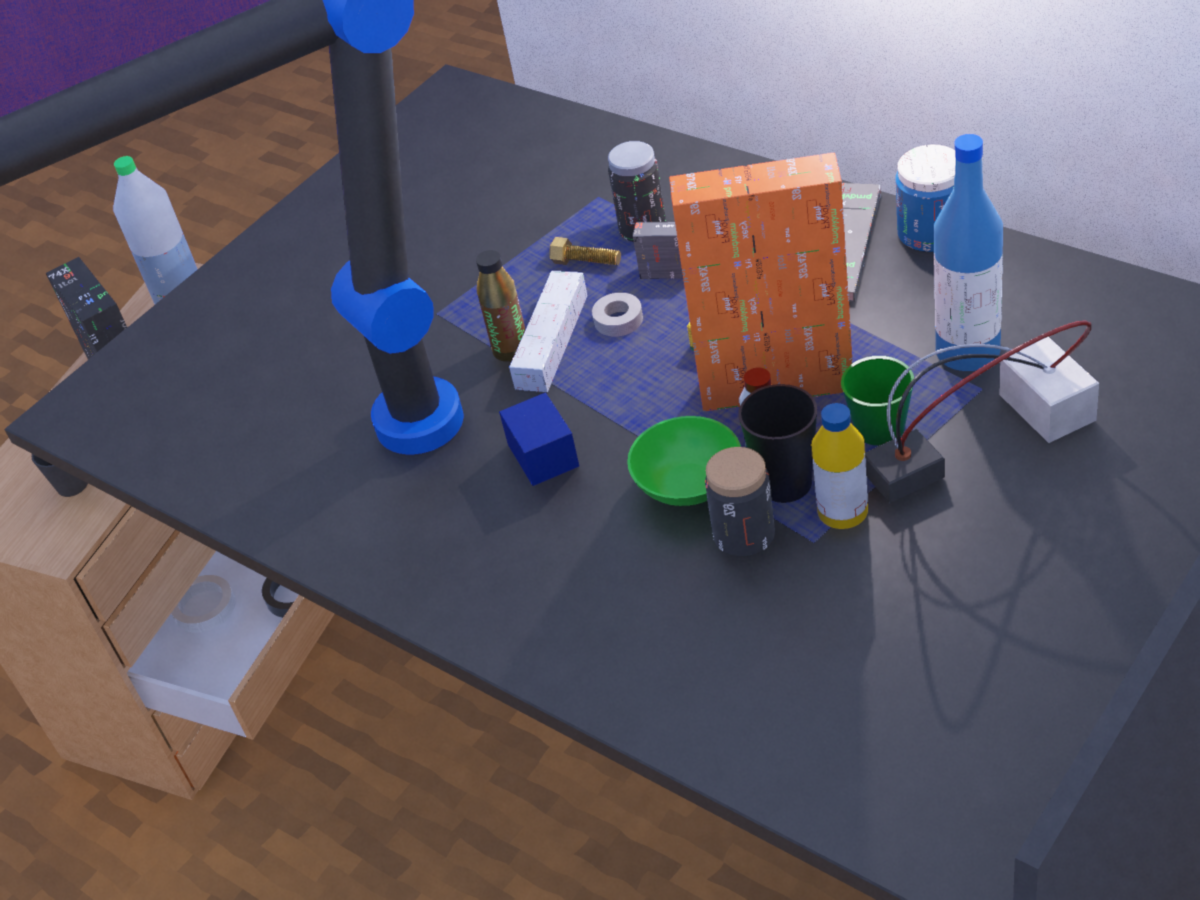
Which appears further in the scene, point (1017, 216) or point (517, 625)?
point (1017, 216)

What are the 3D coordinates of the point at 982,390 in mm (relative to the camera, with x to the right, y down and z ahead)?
(446, -69, 1989)

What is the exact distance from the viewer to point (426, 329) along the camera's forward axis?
6.414 feet

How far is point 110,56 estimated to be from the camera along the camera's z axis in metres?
4.543

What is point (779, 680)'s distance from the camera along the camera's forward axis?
5.714 ft

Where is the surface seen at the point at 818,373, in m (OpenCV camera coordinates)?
(0.256, -0.089, 1.995)

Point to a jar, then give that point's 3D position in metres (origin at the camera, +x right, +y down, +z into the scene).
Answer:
(922,193), at (0.399, -0.318, 2.111)

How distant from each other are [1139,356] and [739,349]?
470 millimetres

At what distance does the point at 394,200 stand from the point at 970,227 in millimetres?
631

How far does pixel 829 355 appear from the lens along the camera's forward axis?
197.6 centimetres

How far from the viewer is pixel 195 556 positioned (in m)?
2.758

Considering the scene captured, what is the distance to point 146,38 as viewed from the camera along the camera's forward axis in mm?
4548

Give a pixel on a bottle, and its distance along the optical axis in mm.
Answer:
(968, 263), 1900 mm

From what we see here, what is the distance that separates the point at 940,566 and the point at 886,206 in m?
0.627

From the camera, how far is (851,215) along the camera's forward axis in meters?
2.224

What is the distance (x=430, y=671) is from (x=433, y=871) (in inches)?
15.96

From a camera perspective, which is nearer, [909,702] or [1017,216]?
[909,702]

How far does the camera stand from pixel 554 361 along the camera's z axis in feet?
6.927

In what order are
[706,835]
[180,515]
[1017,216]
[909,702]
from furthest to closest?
[706,835]
[1017,216]
[180,515]
[909,702]
